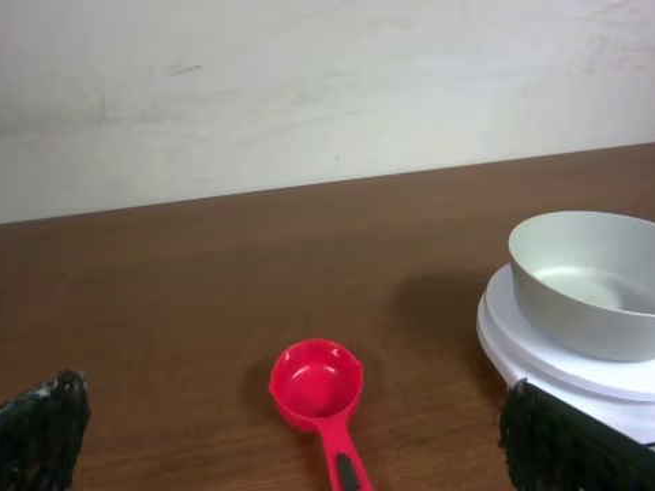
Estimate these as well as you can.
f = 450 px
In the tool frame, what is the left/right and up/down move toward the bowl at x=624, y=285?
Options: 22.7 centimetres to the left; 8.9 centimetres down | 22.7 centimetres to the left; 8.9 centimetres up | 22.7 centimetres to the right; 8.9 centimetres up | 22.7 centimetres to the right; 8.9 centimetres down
22.7 centimetres to the right; 8.9 centimetres down
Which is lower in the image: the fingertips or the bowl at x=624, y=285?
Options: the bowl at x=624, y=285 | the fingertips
the fingertips
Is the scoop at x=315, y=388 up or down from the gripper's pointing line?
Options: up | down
down
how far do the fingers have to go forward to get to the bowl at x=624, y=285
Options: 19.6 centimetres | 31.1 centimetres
19.6 centimetres
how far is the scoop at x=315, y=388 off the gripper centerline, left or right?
0.9 centimetres to the right
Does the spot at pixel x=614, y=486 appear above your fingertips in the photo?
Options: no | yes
no
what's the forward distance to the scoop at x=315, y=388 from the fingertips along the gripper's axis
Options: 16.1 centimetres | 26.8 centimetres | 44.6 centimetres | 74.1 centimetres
16.1 centimetres
